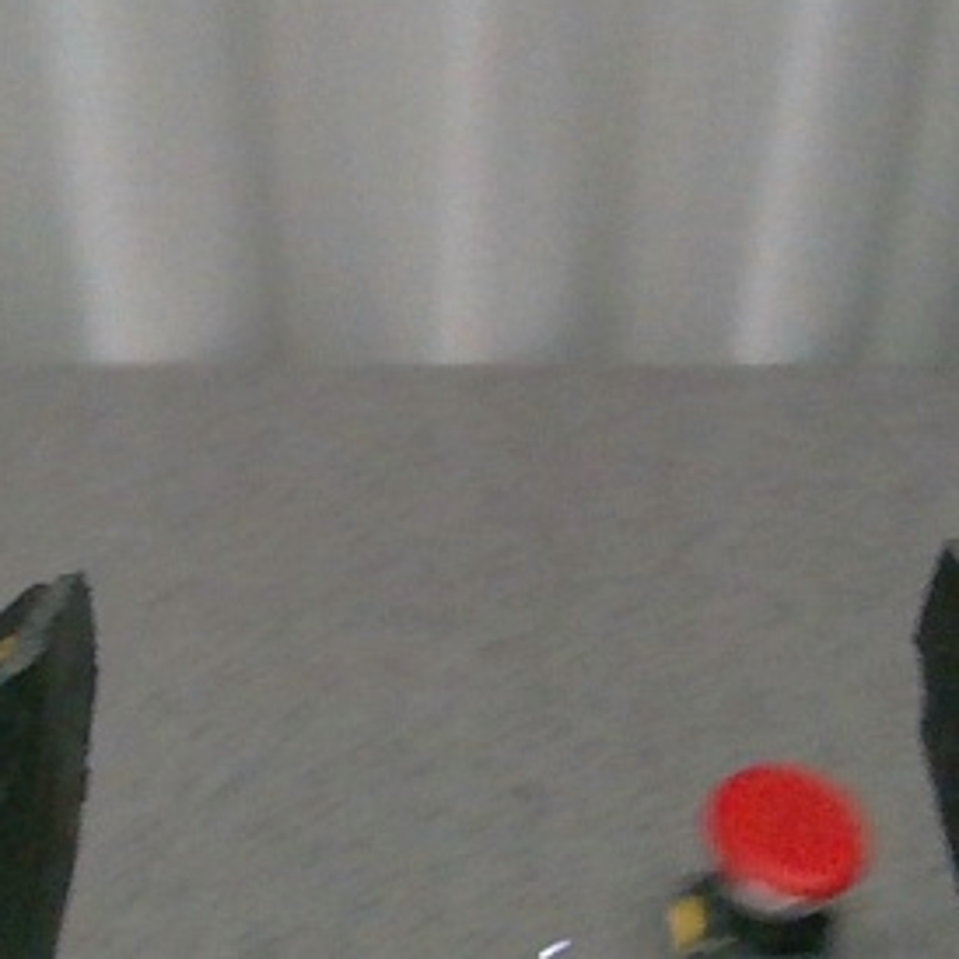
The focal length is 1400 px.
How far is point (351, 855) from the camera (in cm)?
42.4
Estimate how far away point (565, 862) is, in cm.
42.0
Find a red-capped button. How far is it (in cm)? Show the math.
Pixel: (789, 834)
Opposite edges: (712, 805), (865, 856)
Apparent span = √((865 - 712)² + (856 - 805)²) = 161 px
Actual span ≈ 3.6 cm
Depth = focal length × actual span / apparent span = 1400 × 3.6 / 161 = 31.3 cm
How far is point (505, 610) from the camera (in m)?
0.52
